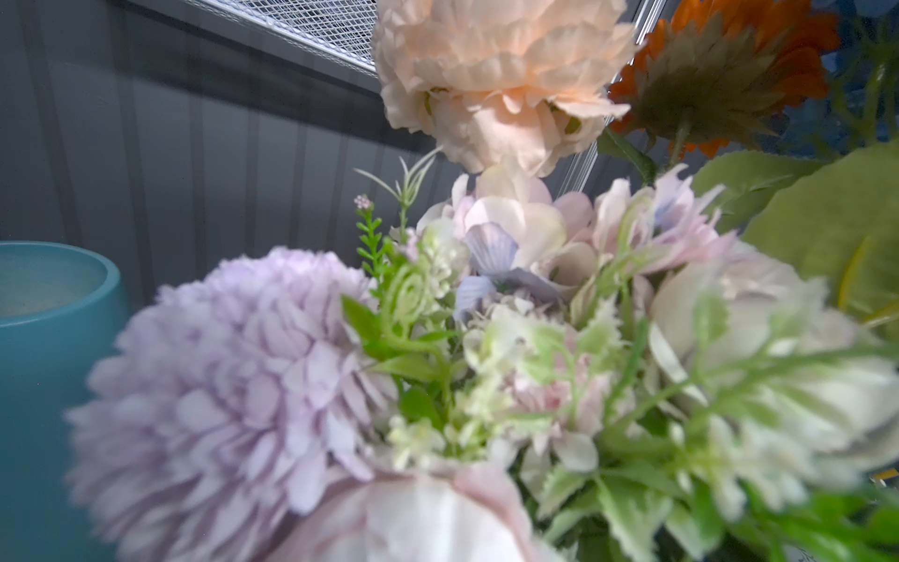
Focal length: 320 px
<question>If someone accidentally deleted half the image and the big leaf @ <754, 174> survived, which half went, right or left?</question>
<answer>left</answer>
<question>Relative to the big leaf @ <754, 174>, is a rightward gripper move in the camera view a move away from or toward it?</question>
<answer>toward</answer>
